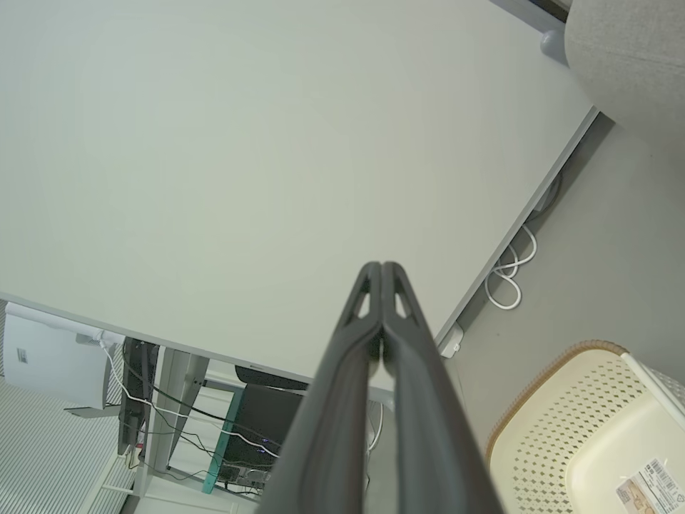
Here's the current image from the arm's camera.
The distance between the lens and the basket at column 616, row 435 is 0.436 metres.
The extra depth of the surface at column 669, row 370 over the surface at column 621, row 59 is 0.159 metres.
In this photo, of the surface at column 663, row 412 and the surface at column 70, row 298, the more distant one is the surface at column 70, row 298.
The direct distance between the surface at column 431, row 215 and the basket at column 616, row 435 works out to 0.490 metres.
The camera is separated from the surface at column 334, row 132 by 0.650 metres.
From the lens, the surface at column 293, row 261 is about 0.799 metres away.
